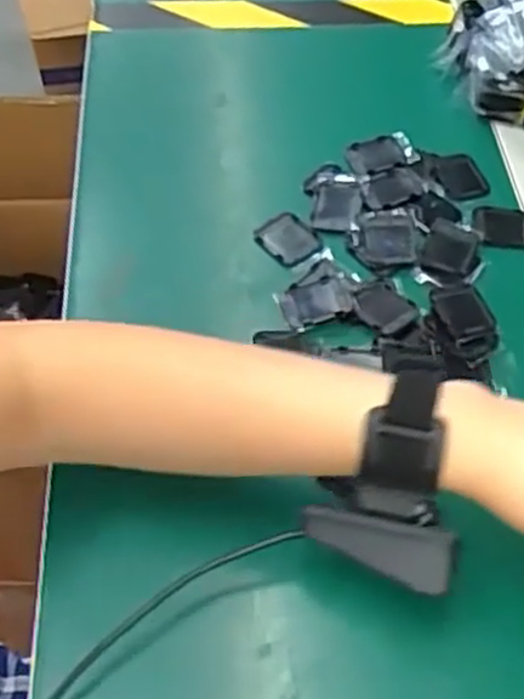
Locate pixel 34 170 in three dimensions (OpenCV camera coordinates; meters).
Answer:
(-0.223, -0.178, 0.852)

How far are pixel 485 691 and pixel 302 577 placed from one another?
3.86 inches

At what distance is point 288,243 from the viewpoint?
0.544 metres

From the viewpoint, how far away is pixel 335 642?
396mm

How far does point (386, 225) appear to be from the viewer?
1.788 ft

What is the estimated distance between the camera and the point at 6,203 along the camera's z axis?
89.5cm

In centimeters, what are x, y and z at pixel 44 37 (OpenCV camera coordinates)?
(-39.6, -57.5, 156.3)

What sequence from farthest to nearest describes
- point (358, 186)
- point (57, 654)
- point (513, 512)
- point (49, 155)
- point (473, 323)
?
1. point (49, 155)
2. point (358, 186)
3. point (473, 323)
4. point (57, 654)
5. point (513, 512)

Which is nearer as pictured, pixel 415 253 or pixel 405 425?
pixel 405 425

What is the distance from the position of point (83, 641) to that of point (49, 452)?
89 millimetres

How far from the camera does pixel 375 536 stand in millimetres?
373

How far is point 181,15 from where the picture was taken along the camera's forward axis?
694 mm

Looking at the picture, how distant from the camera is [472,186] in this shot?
0.568m

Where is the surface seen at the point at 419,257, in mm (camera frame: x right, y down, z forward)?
(101, -59, 529)

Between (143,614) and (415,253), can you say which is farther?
(415,253)

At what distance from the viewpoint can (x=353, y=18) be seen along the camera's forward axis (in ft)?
2.269

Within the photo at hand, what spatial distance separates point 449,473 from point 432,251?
0.217 meters

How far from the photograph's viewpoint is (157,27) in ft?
2.225

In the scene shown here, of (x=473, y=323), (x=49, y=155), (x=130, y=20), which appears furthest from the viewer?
(x=49, y=155)

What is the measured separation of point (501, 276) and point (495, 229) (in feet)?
0.137

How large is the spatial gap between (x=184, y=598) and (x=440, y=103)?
412 mm

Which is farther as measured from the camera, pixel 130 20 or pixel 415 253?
pixel 130 20

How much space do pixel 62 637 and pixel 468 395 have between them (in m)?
0.216
